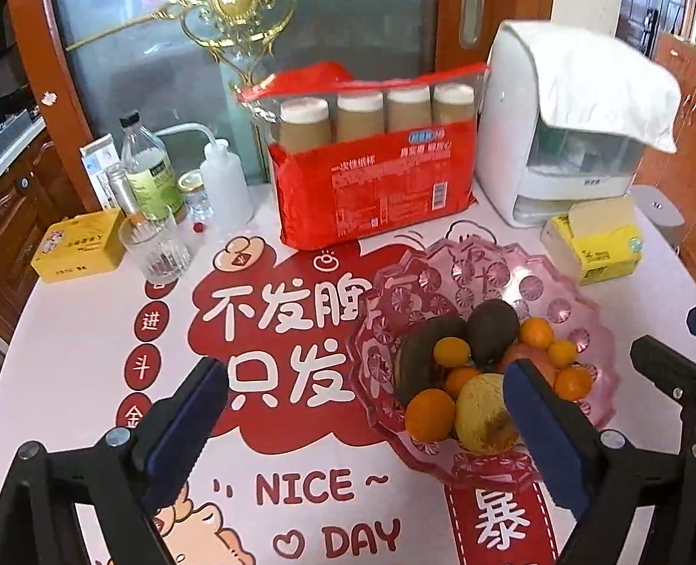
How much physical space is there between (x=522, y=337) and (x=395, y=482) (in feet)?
0.623

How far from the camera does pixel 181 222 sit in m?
0.528

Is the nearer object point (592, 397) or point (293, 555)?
point (293, 555)

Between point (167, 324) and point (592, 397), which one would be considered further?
point (167, 324)

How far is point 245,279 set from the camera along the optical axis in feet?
1.491

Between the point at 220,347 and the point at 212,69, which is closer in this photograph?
the point at 220,347

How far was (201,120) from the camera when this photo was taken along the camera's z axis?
512mm

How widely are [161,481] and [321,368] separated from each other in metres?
0.308

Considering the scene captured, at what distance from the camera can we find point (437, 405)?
0.265 metres

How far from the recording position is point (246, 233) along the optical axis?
1.670ft

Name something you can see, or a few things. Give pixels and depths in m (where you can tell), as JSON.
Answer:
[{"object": "yellow box", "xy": [78, 247], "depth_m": 0.446}, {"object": "ribbed drinking glass", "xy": [156, 247]}]

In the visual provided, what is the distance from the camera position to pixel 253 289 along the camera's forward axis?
0.443 meters

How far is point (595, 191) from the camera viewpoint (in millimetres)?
409

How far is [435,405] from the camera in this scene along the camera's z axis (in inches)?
10.47

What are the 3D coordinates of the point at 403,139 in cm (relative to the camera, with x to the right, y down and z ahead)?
(6.4, -16.6, 39.5)

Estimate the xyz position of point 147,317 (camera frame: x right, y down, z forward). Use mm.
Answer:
(-261, 48, 419)

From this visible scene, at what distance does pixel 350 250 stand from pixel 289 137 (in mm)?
175

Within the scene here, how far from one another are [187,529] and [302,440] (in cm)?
15.2
